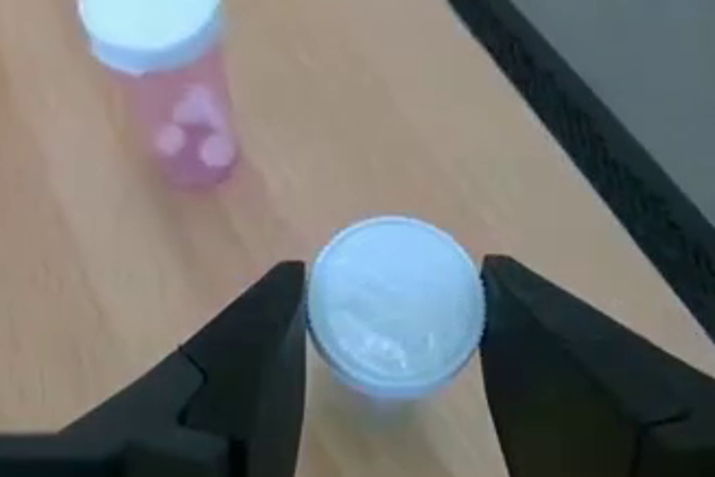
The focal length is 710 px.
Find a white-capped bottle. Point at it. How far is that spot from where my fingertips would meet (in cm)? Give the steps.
Where the fingertips would meet: pixel (391, 289), depth: about 10.9 cm
White-capped bottle: pixel (394, 298), depth: about 10.2 cm
Forward = object depth - fingertip depth = 10.2 - 10.9 = -0.7 cm
Right of the fingertips: about 0.0 cm
Down from the fingertips: about 0.0 cm
Total distance = sqrt(forward^2 + right^2 + down^2) = sqrt((-0.7)^2 + 0.0^2 + 0.0^2) = 0.7 cm
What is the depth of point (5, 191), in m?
0.18
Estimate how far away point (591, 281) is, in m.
0.17
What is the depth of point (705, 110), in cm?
133.8
